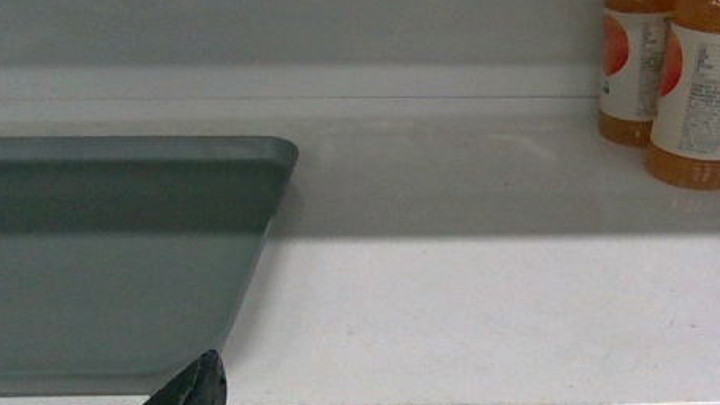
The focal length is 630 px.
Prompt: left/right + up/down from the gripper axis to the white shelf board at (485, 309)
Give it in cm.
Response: Right 2 centimeters, then down 13 centimeters

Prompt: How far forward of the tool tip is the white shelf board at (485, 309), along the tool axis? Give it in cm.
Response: About 18 centimeters

